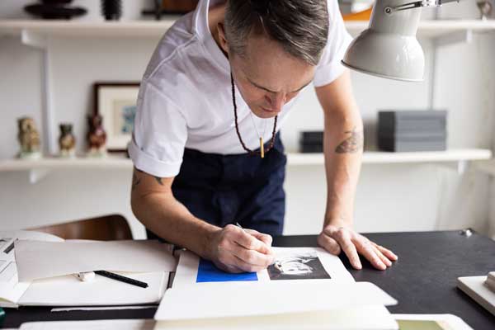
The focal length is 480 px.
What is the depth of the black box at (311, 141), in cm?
208.8
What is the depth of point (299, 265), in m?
0.869
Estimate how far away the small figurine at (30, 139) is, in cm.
197.2
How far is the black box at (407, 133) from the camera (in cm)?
210.5
